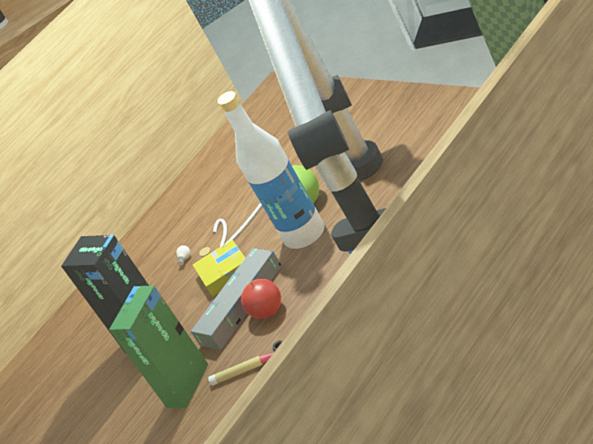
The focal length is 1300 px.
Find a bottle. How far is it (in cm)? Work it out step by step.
Location: (273, 178)
Endpoints: (247, 180), (287, 157)
Span in the image = sqrt((287 - 247)^2 + (180 - 157)^2) = 46 px
Real span: about 7.3 cm
Distance from the camera = focal length * real span / span in the image = 1300 * 7.3 / 46 = 206.3 cm
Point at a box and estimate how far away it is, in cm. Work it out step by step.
Location: (159, 346)
Endpoints: (135, 365), (184, 329)
Span in the image = sqrt((184 - 135)^2 + (365 - 329)^2) = 61 px
Real span: about 9.7 cm
Distance from the camera = focal length * real span / span in the image = 1300 * 9.7 / 61 = 206.7 cm
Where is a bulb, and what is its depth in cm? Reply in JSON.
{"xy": [182, 254], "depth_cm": 228.7}
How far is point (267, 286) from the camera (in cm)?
206.1
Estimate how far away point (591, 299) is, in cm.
200.3
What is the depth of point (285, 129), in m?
2.49
